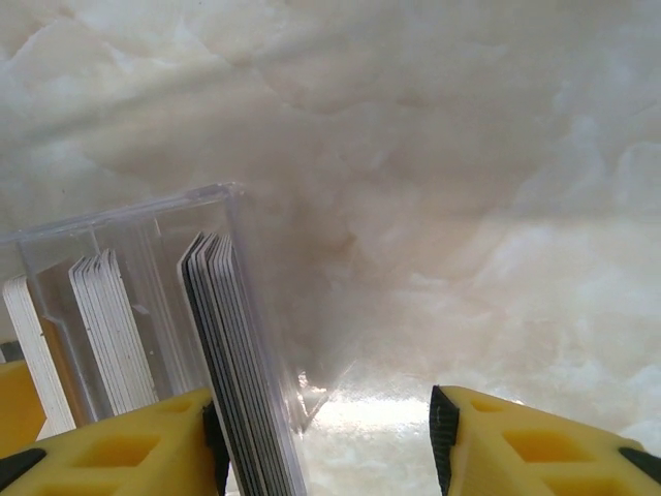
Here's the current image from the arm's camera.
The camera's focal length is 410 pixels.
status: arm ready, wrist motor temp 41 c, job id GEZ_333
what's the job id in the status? it's GEZ_333
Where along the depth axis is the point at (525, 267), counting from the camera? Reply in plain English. The point at (525, 267) sits 14.0 centimeters from the camera.
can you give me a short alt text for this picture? a yellow and black gripper reaches over a clear plastic holder with stacks of thin cards in it.
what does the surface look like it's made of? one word marble
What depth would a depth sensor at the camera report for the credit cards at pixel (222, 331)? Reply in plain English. Seen from the camera, the credit cards at pixel (222, 331) lies at a depth of 7.3 centimeters.
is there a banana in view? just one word no
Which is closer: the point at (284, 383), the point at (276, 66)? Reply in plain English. Of the point at (276, 66) and the point at (284, 383), the one nearer the lens is the point at (276, 66).
